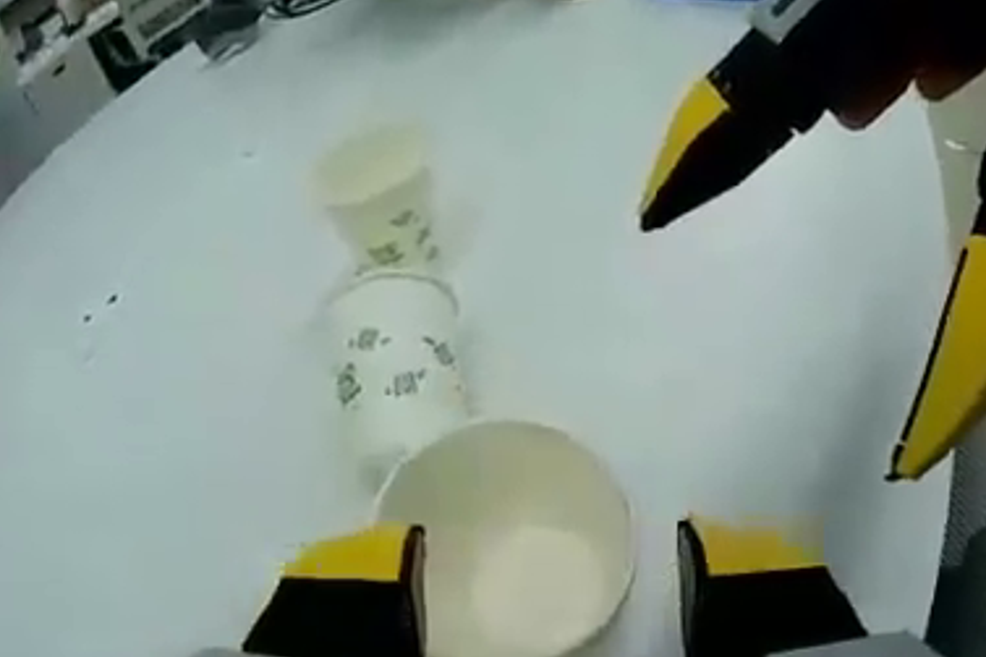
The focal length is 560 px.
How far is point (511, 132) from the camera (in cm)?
44.7
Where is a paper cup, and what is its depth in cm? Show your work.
Pixel: (370, 179)
Edges: (321, 205), (431, 193)
Apparent span = √((431 − 321)² + (205 − 193)²) = 111 px
Real span ≈ 6.2 cm
Distance = focal length × real span ÷ apparent span = 560 × 6.2 ÷ 111 = 31.3 cm
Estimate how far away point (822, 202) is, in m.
0.346
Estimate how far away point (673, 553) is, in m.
0.215
